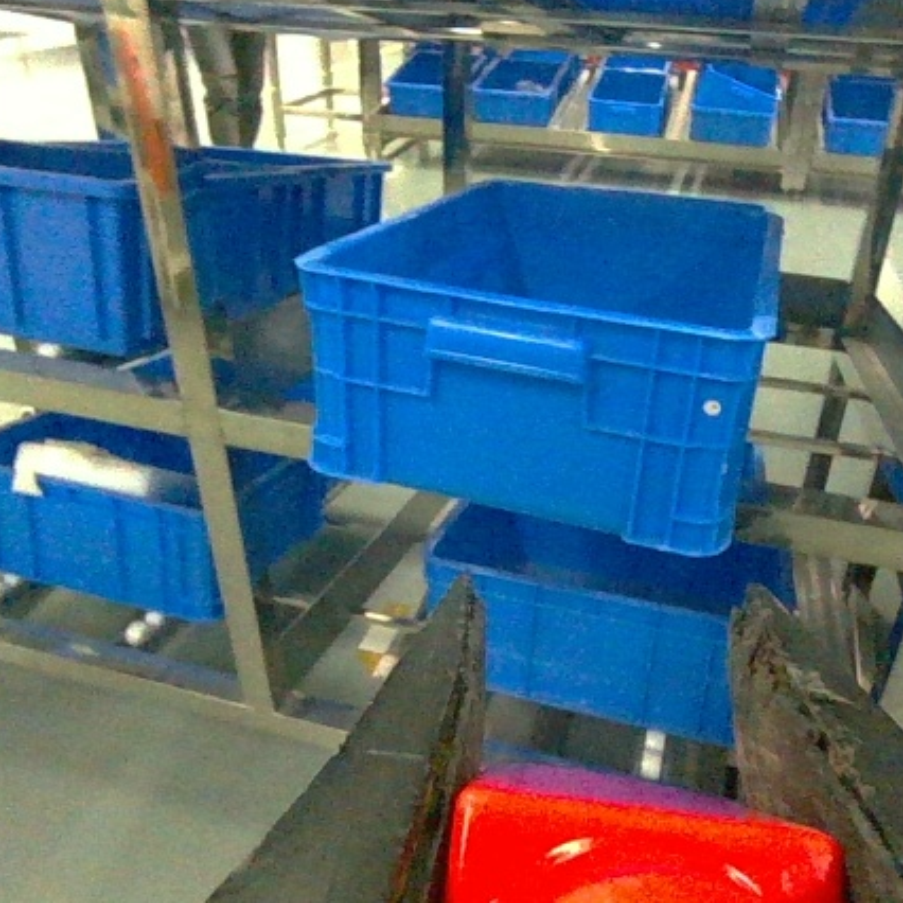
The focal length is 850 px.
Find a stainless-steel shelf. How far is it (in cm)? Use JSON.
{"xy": [179, 310], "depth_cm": 73.2}
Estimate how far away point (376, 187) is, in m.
1.42
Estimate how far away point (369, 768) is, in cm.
6.8
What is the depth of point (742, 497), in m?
0.69
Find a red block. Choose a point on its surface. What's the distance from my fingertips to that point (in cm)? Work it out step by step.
Where the fingertips would meet: at (602, 606), depth ≈ 10.1 cm
Red block: at (643, 851), depth ≈ 6.4 cm
Forward = object depth - fingertip depth = 6.4 - 10.1 = -3.7 cm
Right of the fingertips ≈ 0.0 cm
Down from the fingertips ≈ 1.0 cm
Total distance = sqrt(forward^2 + right^2 + down^2) = sqrt((-3.7)^2 + 0.0^2 + 1.0^2) = 3.8 cm
